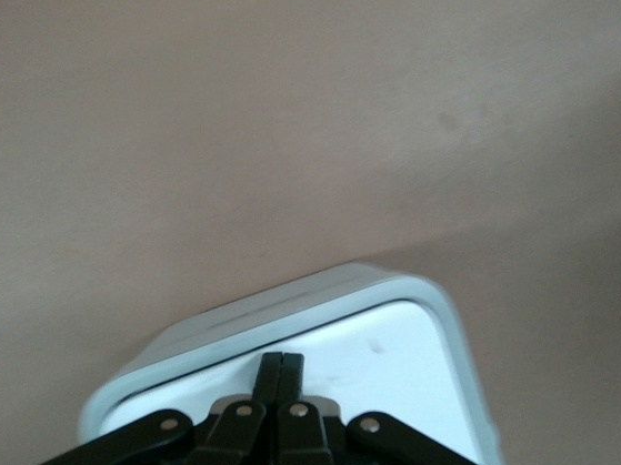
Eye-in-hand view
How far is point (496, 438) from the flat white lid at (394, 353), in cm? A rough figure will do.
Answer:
About 19 cm apart.
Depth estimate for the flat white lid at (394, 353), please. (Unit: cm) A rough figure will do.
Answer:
The depth is 16 cm.
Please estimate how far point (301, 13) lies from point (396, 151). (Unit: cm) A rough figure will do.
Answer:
That's roughly 11 cm.
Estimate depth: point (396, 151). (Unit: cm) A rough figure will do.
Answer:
The camera is 28 cm from point (396, 151).
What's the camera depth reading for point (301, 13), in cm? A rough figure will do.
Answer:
Close to 27 cm.
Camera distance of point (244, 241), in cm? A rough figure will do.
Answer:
Around 27 cm.
